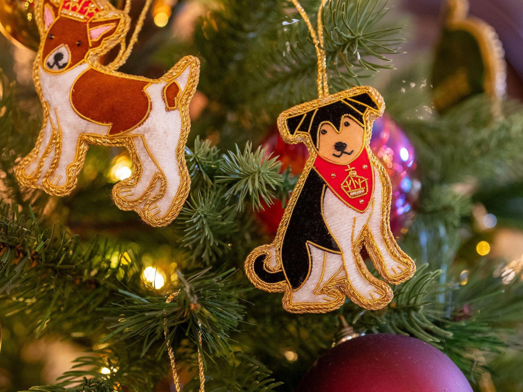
Checking: how far is the dog shaped ornament @ (106,106) from my camera right now? Seen from the camera, the dog shaped ornament @ (106,106) lies at a depth of 31.5 centimetres.
Depth ordering question: pixel (4,262) in front of pixel (470,98) relative to the camera? Write 1 for yes and 0 for no. 1
More than 14 centimetres between the camera and the gold hanging cord @ (305,16)? Write 1 for yes and 0 for no. 1
In the actual world, the dog shaped ornament @ (106,106) is how far from the black and white dog ornament @ (333,213)? The Euclidean distance from the dog shaped ornament @ (106,106) to the black and white dog ornament @ (333,213) measures 11.6 centimetres.
Find the distance between the black and white dog ornament @ (333,213) and the camera. Measured from the camera, the black and white dog ornament @ (333,213) is 30.1 centimetres away.
Please verify whether the lens is less than 60 centimetres from pixel (278,269). Write 1 for yes and 0 for no. 1
